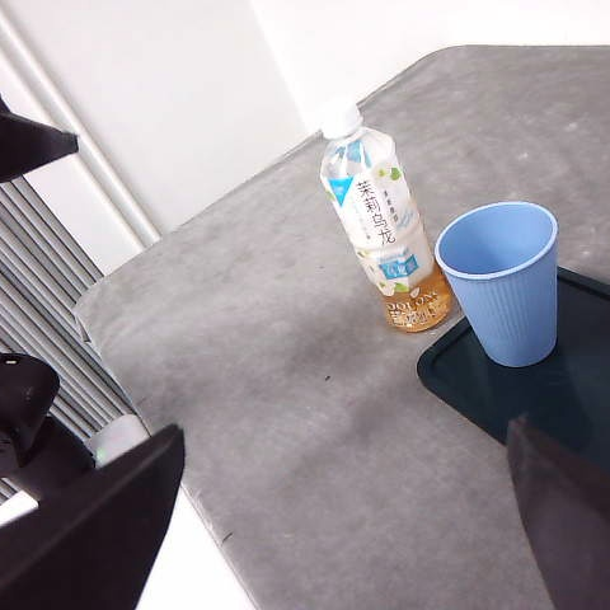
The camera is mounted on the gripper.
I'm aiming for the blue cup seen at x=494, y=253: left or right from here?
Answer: Right
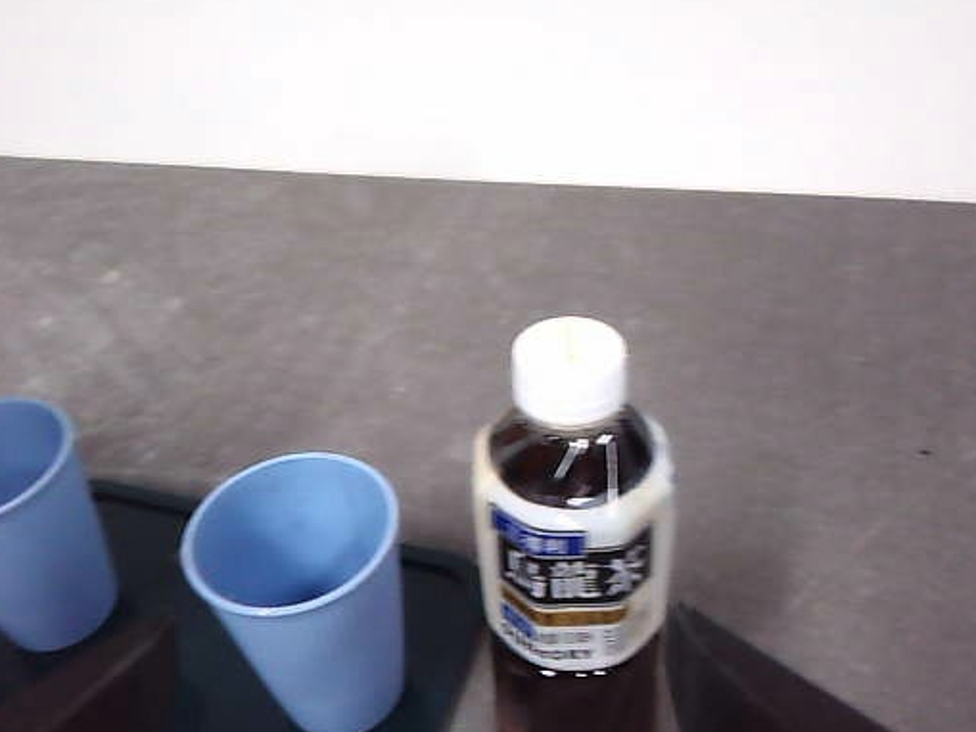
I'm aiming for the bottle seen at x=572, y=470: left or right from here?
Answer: Right
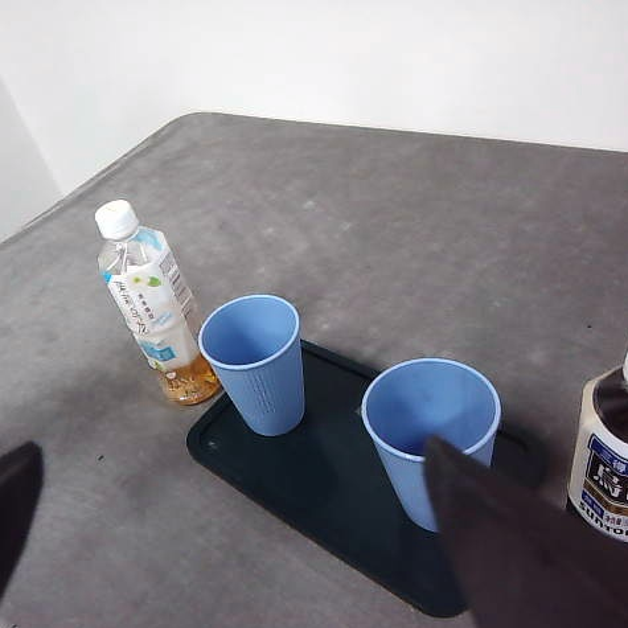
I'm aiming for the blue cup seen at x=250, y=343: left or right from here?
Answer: Right
